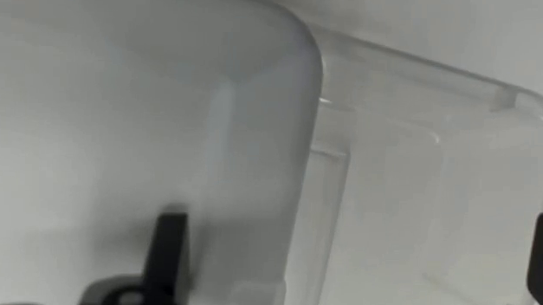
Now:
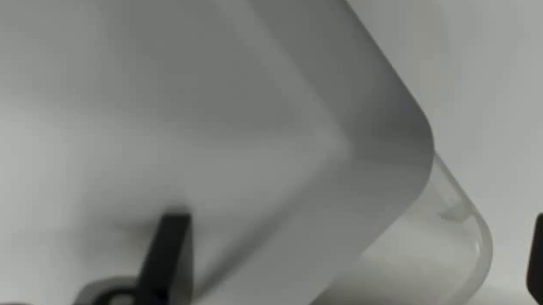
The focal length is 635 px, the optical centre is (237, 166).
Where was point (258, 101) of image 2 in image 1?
out of view
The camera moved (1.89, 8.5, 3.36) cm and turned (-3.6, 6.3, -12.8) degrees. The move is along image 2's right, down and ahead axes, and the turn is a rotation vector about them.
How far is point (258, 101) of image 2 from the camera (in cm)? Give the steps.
In image 1: out of view, so can't triangulate
Depth by eye ≈ 15.8 cm
